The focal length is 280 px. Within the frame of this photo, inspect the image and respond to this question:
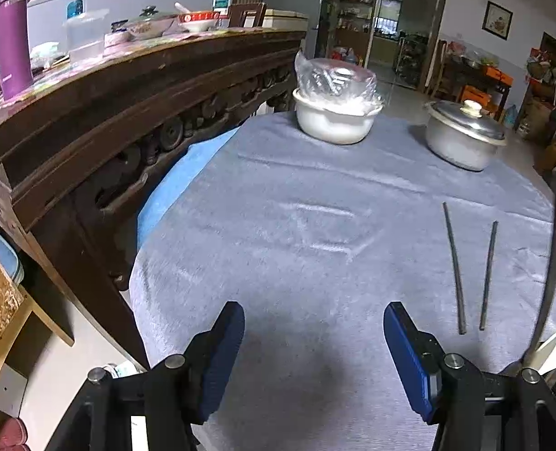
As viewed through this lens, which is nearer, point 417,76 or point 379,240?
point 379,240

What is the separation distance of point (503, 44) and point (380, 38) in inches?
84.99

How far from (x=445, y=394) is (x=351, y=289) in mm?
224

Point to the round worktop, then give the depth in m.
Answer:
(312, 242), 0.326 m

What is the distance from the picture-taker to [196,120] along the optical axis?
474mm

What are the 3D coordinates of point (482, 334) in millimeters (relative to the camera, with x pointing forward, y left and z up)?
(228, -222, -120)

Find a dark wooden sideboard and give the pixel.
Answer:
(129, 114)

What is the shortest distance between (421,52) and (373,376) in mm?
5108

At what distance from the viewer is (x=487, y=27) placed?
100.95 inches

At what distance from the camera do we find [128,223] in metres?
0.367

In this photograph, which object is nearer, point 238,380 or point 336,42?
point 238,380

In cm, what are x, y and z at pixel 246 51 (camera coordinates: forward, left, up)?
(52.3, 8.0, 37.9)

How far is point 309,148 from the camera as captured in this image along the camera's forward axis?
50.0 cm

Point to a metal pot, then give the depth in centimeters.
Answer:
(462,141), 46.5 centimeters

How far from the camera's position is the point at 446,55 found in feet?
10.109

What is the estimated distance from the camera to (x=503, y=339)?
22.0 centimetres

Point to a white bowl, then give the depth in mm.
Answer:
(335,123), 481 mm

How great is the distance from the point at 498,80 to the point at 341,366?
4.294 metres

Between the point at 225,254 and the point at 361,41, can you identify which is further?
the point at 361,41

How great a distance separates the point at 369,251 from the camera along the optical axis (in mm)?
318

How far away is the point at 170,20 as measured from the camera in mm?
574
